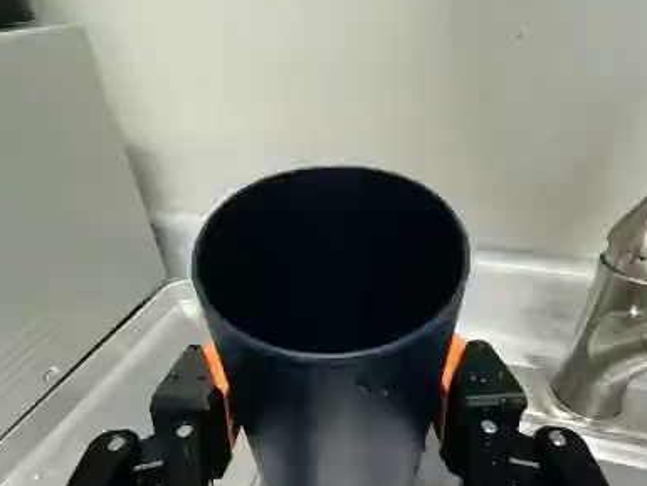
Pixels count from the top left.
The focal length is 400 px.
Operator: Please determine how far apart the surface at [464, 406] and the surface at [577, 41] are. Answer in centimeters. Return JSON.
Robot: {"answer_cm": 32.9}
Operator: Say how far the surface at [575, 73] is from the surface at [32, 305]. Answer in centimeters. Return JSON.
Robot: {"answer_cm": 50.5}
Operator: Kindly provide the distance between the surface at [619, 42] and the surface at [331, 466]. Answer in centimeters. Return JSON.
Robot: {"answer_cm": 37.3}
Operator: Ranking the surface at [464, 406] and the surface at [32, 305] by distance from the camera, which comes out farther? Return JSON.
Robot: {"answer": "surface at [32, 305]"}
